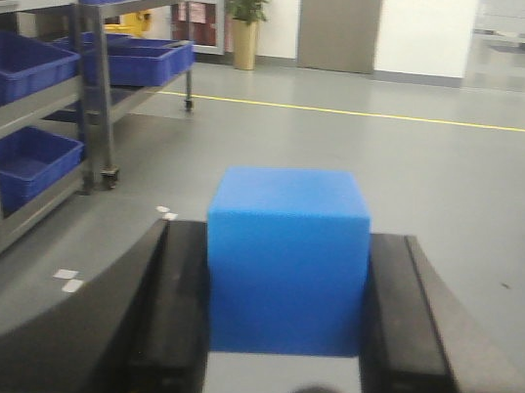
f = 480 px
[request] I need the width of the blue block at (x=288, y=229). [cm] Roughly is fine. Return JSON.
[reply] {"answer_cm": 3}
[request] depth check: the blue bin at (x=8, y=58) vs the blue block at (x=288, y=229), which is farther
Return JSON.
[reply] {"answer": "blue bin"}
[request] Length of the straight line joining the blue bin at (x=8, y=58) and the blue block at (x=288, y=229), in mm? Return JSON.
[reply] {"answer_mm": 2364}
